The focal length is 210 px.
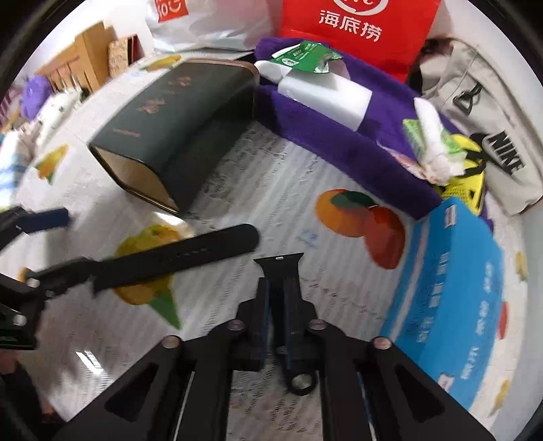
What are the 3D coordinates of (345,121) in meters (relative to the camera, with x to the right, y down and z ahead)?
(0.060, -0.095, 0.156)

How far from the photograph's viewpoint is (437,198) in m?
0.128

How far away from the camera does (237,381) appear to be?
104mm

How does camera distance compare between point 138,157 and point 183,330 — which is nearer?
point 138,157

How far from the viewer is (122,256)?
125mm

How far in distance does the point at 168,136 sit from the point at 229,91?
0.186 ft

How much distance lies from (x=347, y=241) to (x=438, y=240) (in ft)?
0.232

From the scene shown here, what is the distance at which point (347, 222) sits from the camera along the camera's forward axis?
15.4 centimetres

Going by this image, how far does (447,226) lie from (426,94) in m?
0.296

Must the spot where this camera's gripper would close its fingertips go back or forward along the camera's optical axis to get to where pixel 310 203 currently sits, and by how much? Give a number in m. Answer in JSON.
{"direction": "forward", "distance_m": 0.027}

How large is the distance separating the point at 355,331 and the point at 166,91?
0.211 m

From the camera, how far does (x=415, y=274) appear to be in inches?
4.99

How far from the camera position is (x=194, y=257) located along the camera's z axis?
5.13 inches

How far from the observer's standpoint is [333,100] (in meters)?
0.150

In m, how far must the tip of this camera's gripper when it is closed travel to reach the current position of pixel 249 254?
0.029

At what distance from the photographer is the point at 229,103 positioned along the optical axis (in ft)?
0.401

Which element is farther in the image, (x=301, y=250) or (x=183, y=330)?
(x=301, y=250)

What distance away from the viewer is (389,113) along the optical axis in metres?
0.219

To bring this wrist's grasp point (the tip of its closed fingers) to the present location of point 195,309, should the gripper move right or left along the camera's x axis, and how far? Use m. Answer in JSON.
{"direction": "left", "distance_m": 0.052}

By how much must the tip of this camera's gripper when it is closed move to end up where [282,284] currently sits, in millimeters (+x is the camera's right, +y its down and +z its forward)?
(3, -2, 2)

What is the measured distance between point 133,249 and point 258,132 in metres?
0.146

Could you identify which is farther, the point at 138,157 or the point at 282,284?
the point at 282,284

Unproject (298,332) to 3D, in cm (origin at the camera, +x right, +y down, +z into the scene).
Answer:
(0.9, 3.9, 7.4)

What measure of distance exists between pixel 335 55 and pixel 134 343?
13.49 inches

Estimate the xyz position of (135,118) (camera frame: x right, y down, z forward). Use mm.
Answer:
(-87, -70, 95)
